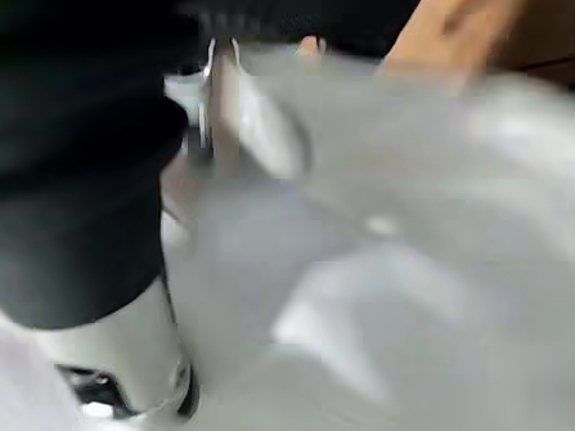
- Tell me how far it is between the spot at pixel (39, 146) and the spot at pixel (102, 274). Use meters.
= 0.043
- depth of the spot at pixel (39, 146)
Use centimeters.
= 9.8
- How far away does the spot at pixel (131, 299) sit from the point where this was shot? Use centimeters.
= 9.1
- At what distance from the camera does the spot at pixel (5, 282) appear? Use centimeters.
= 7.5
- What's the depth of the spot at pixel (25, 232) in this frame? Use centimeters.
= 9.8
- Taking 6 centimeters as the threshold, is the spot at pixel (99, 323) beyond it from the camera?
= yep
